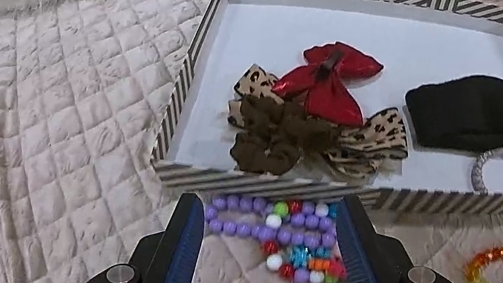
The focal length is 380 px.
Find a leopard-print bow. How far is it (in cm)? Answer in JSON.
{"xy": [277, 132], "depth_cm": 23.9}
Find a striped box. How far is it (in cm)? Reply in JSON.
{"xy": [176, 176], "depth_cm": 24.0}
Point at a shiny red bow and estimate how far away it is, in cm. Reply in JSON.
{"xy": [331, 63], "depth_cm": 28.1}
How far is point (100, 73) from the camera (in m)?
0.337
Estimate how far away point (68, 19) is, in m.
0.396
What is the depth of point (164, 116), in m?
0.250
